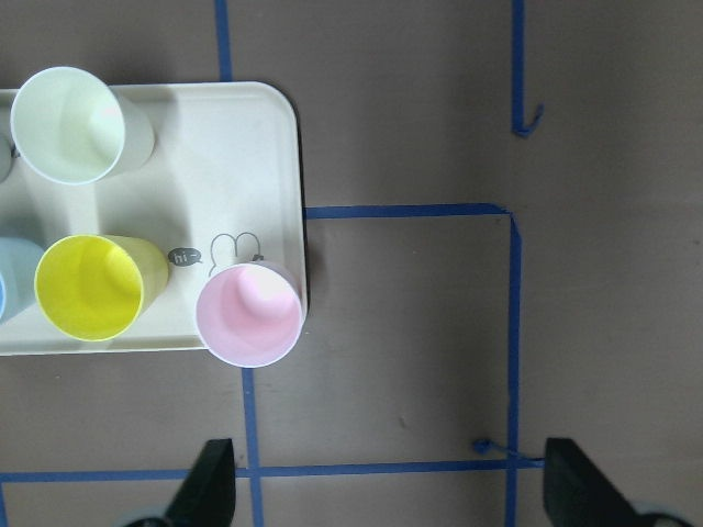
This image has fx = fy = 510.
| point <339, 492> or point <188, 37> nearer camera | point <188, 37> |
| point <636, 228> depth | 44.1 centimetres |
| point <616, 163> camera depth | 43.1 centimetres |
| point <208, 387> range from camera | 45.7 centimetres |
